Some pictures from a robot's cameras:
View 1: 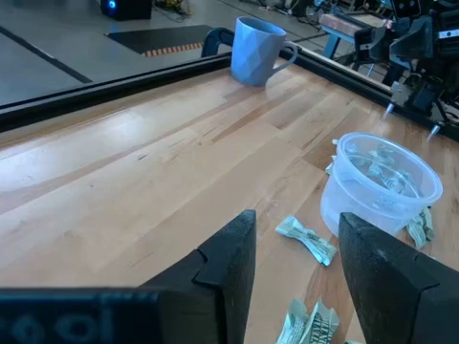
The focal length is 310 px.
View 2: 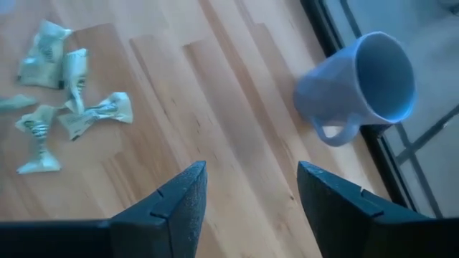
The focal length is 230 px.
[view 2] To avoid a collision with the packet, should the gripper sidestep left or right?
right
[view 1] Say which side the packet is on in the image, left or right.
right
